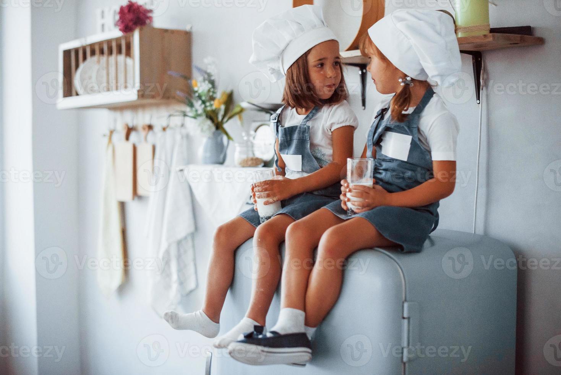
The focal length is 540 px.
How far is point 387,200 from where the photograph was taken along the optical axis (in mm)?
1086

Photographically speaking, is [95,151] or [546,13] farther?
[95,151]

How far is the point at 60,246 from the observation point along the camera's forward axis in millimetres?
2736

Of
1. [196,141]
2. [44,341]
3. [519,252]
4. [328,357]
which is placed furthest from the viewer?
[44,341]

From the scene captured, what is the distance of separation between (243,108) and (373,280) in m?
1.03

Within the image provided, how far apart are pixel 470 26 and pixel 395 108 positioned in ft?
0.81

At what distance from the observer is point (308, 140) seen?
132 centimetres

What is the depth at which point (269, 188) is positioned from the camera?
4.02 feet

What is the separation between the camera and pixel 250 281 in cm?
120

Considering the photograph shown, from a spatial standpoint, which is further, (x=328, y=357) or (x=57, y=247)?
(x=57, y=247)

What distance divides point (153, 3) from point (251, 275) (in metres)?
1.55

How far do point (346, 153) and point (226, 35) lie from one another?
2.98 ft

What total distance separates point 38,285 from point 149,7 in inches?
56.1

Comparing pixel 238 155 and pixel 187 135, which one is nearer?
pixel 238 155

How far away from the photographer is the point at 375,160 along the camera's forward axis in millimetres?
1206

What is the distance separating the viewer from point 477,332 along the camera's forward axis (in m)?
1.10

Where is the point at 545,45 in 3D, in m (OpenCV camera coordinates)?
(0.59, -0.31, 1.19)

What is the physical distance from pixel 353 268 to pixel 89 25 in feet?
7.19

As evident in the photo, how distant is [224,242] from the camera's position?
1244mm

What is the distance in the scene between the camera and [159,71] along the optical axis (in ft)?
6.59

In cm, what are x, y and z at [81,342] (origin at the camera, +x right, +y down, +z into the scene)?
(-106, 82, 287)

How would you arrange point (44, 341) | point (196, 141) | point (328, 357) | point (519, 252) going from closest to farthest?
point (328, 357) < point (519, 252) < point (196, 141) < point (44, 341)

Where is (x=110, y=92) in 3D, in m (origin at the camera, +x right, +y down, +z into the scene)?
(-0.67, -0.38, 2.13)
